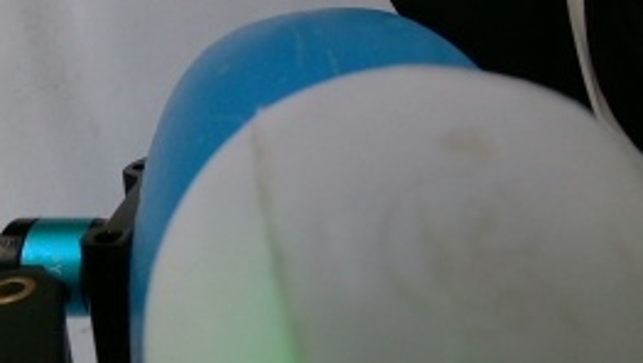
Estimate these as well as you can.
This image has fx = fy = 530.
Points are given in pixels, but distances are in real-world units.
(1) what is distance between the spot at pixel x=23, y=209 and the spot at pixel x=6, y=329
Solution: Best guess: 0.190 meters.
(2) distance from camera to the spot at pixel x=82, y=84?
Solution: 0.254 meters.
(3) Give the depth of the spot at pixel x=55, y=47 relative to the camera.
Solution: The depth is 0.261 meters.
